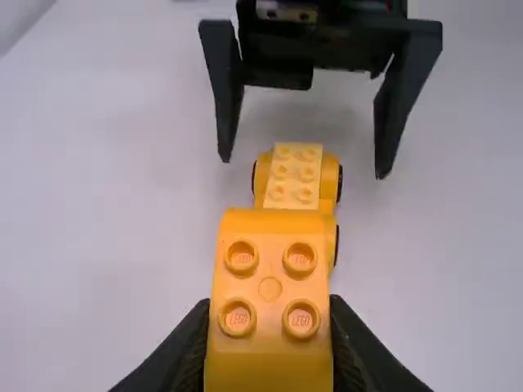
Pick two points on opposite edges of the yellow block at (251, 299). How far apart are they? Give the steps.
Actual size ≈ 3.1 cm
Endpoints: (211, 299), (327, 301)
Size in the image = √((327 − 211)² + (301 − 299)²) = 116 px
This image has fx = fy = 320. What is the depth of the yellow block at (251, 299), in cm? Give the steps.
Depth = focal length × actual size ÷ size in the image = 320 × 3.1 ÷ 116 = 8.6 cm
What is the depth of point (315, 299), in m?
0.09
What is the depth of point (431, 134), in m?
0.26
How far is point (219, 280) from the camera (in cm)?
8.8
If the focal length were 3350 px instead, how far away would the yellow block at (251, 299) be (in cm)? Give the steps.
Depth = focal length × actual size ÷ size in the image = 3350 × 3.1 ÷ 116 = 89.5 cm
